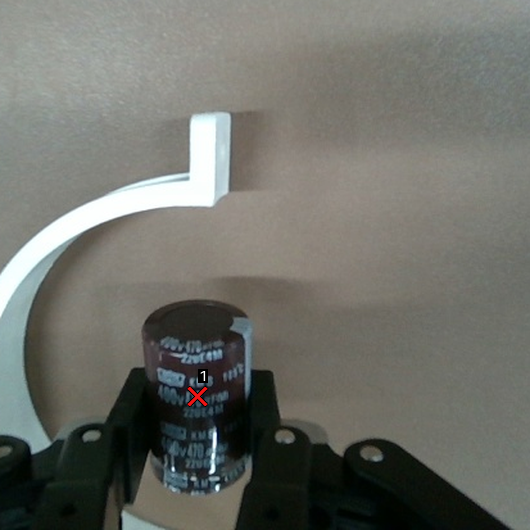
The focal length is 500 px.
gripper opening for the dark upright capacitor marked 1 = 2.6 cm.
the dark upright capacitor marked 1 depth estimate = 12.8 cm.
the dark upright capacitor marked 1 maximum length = 5.3 cm.
